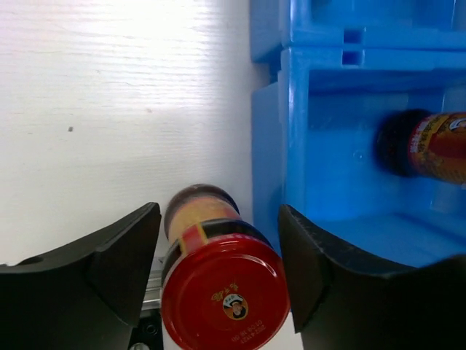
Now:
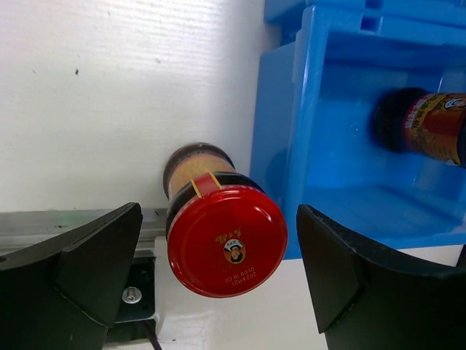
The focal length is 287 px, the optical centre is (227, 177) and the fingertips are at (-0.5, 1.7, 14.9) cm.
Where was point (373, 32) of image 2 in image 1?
[357, 65]
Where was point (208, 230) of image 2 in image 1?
[203, 286]
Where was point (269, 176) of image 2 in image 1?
[271, 215]
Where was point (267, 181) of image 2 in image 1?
[270, 220]
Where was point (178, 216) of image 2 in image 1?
[170, 273]
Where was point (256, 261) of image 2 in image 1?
[262, 314]
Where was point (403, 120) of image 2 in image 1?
[408, 144]
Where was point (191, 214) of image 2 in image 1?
[184, 271]
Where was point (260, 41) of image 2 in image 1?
[249, 81]
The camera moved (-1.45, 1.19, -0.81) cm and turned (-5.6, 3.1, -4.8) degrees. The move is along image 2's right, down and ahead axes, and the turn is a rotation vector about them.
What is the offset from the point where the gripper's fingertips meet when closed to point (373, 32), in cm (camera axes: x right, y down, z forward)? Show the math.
In image 1: (357, 65)
Lens distortion: small
Corrected for the turn = (357, 65) rotated by (5.6, -3.1, 4.8) degrees = (354, 46)
Parallax in x = 354 - 373 = -19 px
Pixels from centre = 354 - 227 = 127 px
Depth = (focal length · move right - pixels from centre · move ahead) / parallax = (287 · (-1.45) - 127 · (-0.81)) / (-19) = (-416.15 - (-102.87)) / (-19) = -313.28 / (-19) = 16.5 cm
Right of the camera ≈ 8.5 cm
Down from the camera ≈ -8.5 cm
From the fingertips = (right, down, depth) - fingertips = (8.5, -8.5, 16.5) - (-0.5, 1.7, 14.9) = (9.0, -10.2, 1.6) cm
Is that point where the fingertips would close? no
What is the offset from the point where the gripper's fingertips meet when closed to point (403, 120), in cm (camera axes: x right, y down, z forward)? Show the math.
In image 1: (408, 144)
Lens distortion: small
Corrected for the turn = (408, 144) rotated by (5.6, -3.1, 4.8) degrees = (392, 131)
Parallax in x = 392 - 403 = -11 px
Pixels from centre = 392 - 227 = 165 px
Depth = (focal length · move right - pixels from centre · move ahead) / parallax = (287 · (-1.45) - 165 · (-0.81)) / (-11) = (-416.15 - (-133.65)) / (-11) = -282.5 / (-11) = 25.7 cm
Right of the camera ≈ 16.0 cm
Down from the camera ≈ -5.2 cm
From the fingertips = (right, down, depth) - fingertips = (16.0, -5.2, 25.7) - (-0.5, 1.7, 14.9) = (16.5, -6.9, 10.8) cm
Is that point where the fingertips would close? no
